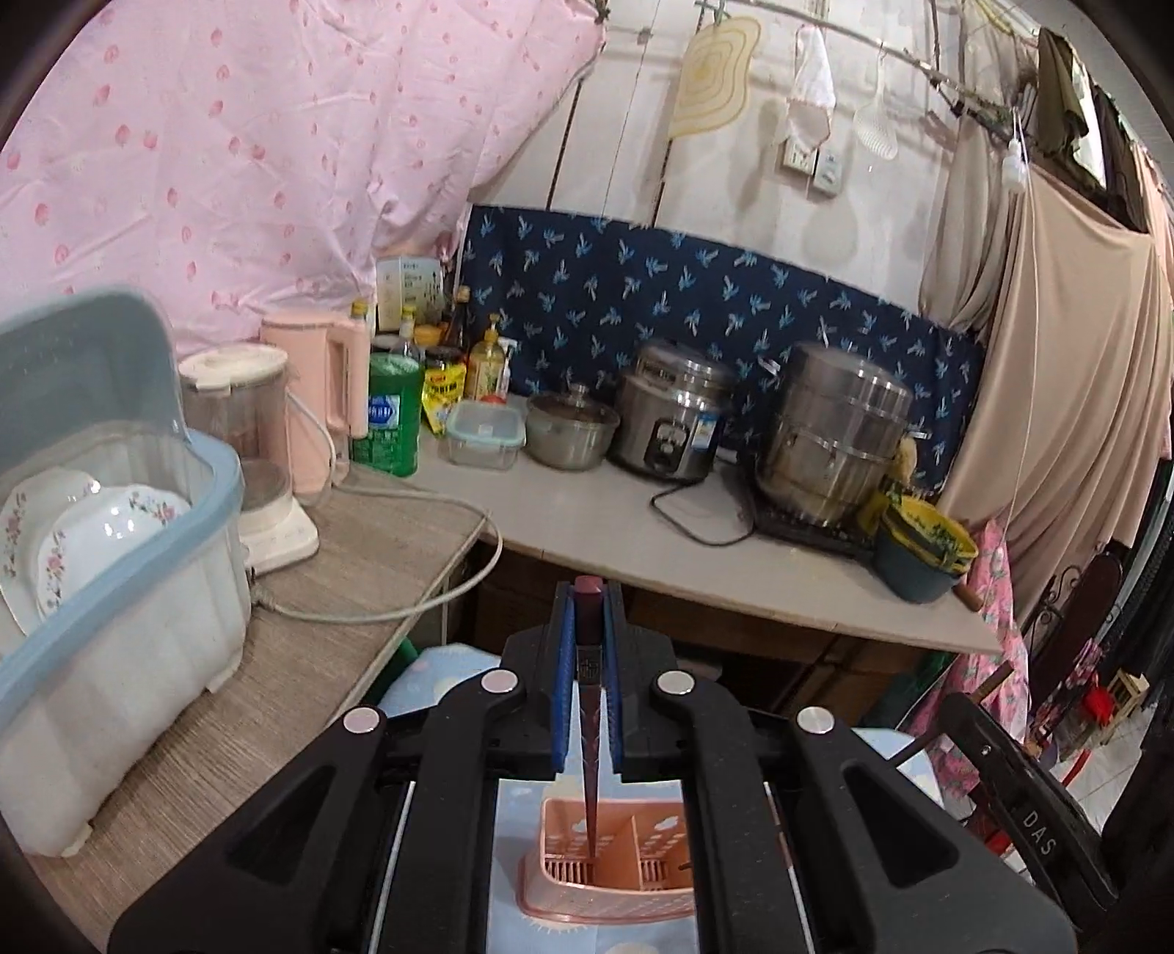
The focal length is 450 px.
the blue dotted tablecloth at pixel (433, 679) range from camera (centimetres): 43.0
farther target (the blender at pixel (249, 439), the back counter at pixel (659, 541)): back counter
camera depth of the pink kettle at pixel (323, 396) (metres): 0.512
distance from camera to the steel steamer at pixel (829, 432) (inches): 28.6
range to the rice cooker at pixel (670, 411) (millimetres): 848
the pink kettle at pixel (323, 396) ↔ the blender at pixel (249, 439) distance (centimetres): 13.9
